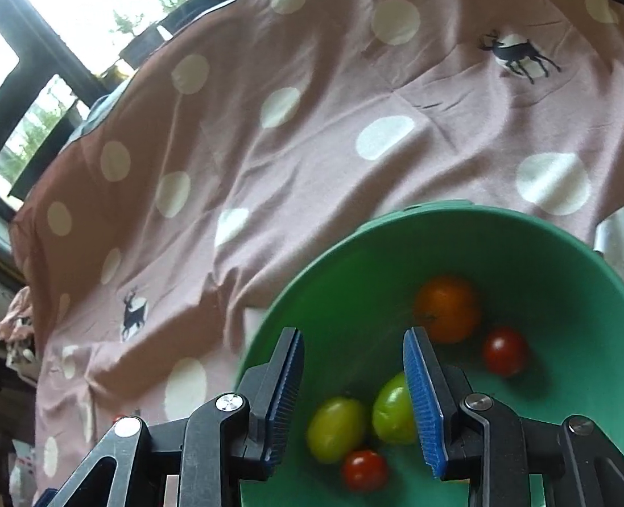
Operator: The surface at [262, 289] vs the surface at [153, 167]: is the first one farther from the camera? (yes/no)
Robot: No
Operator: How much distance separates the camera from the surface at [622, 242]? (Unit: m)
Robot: Looking through the camera, the surface at [622, 242] is about 0.164 m away.
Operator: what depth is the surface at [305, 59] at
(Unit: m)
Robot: Along the camera's viewing axis, the surface at [305, 59] is 0.441 m out.
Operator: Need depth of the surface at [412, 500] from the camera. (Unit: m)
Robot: The surface at [412, 500] sits 0.162 m from the camera.
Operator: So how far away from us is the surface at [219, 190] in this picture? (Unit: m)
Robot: The estimated depth of the surface at [219, 190] from the camera is 0.448 m.
